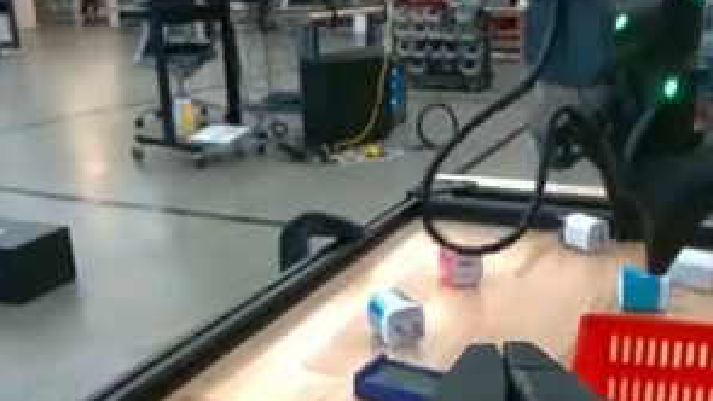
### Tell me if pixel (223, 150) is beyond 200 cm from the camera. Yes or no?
yes

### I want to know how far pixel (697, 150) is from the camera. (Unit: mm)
467 mm

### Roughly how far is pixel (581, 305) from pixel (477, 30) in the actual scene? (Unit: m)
4.586 m

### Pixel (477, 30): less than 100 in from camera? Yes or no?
no

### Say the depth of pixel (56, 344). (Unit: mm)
2440 mm

